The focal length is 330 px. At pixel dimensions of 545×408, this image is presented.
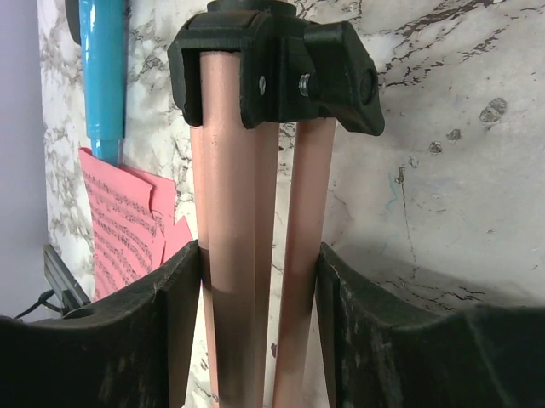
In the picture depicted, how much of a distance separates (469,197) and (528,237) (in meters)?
0.020

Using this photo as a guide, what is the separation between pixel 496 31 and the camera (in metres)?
0.102

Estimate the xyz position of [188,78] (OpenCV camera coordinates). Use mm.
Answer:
(-22, -32, 84)

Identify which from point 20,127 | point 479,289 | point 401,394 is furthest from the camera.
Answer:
point 20,127

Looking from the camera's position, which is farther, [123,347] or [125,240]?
[125,240]

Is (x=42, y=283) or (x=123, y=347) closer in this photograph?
(x=123, y=347)

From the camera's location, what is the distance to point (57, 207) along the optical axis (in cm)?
58.7

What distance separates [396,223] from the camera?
0.131m

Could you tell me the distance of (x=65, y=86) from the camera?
0.482 m

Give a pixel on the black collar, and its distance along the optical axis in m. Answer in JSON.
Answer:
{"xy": [272, 69], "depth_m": 0.089}

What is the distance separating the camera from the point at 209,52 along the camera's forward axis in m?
0.082

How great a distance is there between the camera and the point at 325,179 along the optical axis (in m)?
0.119

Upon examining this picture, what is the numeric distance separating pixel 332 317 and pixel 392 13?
11.5cm

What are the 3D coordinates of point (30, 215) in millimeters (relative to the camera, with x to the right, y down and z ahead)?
(-500, 18, 673)

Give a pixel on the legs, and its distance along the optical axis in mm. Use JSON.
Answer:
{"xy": [256, 254], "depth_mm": 110}

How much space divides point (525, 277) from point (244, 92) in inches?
3.95

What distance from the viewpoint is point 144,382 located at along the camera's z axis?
8.1cm

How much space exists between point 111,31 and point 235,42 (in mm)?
273

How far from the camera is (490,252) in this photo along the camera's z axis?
108 millimetres
